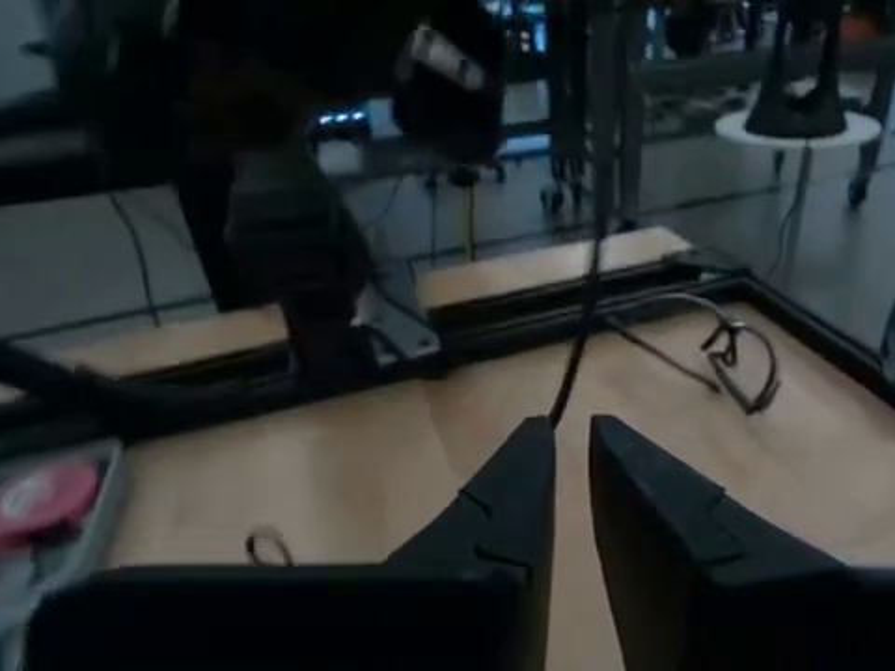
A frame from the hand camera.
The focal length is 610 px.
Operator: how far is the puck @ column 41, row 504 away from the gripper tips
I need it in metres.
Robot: 0.383 m
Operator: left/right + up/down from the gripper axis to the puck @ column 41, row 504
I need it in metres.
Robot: left 0.287 m; down 0.159 m
